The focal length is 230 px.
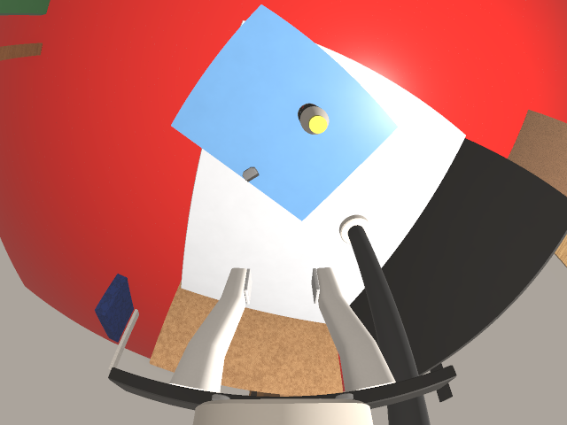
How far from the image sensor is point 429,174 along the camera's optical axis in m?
0.547

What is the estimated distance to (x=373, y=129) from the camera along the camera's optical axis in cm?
49.4

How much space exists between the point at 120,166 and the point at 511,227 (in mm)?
1982

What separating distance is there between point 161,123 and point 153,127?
6.6 cm

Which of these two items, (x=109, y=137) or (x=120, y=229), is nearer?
(x=109, y=137)

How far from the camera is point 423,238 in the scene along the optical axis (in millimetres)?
667

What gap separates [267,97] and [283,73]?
6.5 cm

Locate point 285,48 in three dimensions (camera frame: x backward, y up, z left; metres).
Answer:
(-0.404, 0.350, -0.005)

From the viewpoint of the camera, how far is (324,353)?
30.15 inches

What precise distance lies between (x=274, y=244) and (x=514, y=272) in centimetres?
65.1

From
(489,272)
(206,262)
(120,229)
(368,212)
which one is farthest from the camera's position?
(120,229)

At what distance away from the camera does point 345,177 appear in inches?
22.02

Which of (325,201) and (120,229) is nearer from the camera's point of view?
(325,201)

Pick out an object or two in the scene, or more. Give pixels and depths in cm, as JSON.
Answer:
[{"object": "plug", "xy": [250, 173], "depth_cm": 54.4}, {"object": "bottle", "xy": [314, 120], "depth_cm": 35.2}]

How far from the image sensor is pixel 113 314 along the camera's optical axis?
1.663 m

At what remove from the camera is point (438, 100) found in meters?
1.076

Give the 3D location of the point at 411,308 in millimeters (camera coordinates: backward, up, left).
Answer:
(-611, -306, -408)

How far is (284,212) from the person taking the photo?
0.613 m
